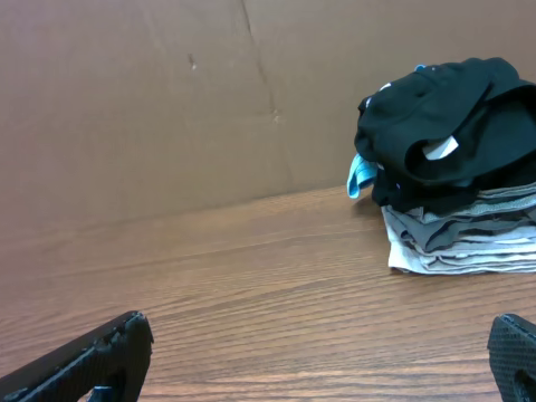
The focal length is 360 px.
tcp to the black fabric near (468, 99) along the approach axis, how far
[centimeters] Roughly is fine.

29 cm

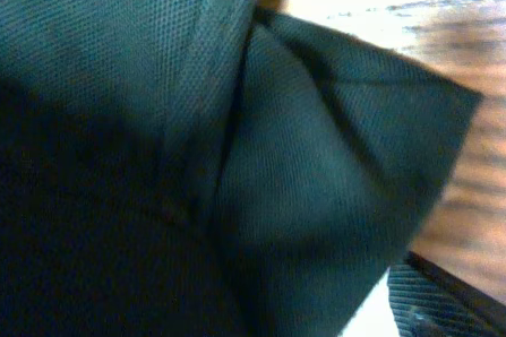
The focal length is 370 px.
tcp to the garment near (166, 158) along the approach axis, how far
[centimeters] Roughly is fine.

2 cm

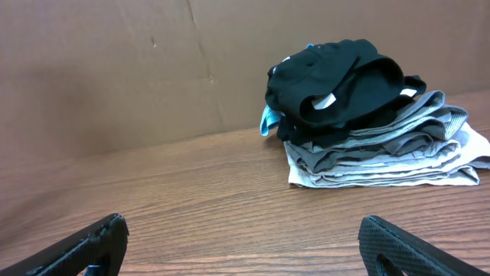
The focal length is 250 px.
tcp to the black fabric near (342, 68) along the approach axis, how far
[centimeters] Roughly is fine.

29 cm

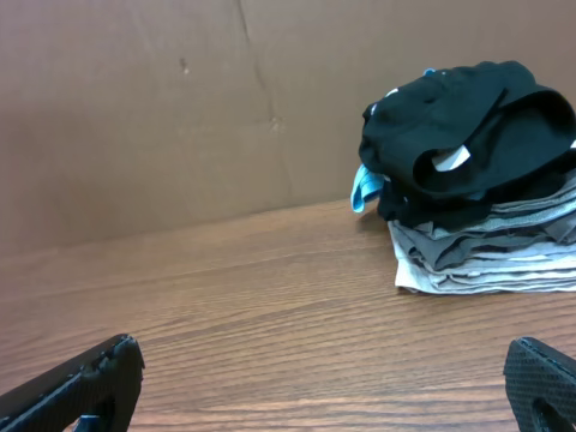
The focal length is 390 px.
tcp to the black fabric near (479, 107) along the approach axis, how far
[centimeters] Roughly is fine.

29 cm

